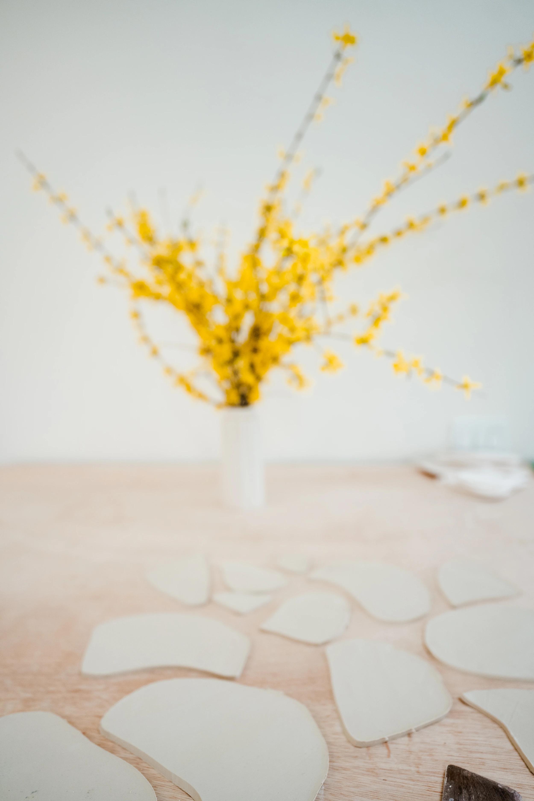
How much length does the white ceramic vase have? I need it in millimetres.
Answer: 203 millimeters
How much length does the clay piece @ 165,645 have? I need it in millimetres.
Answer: 197 millimeters
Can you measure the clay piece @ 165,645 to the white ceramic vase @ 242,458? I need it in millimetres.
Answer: 449 millimeters
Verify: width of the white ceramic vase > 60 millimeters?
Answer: Yes
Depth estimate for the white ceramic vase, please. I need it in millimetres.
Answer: 1043 millimeters
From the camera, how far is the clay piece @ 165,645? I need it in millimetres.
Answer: 640 millimeters
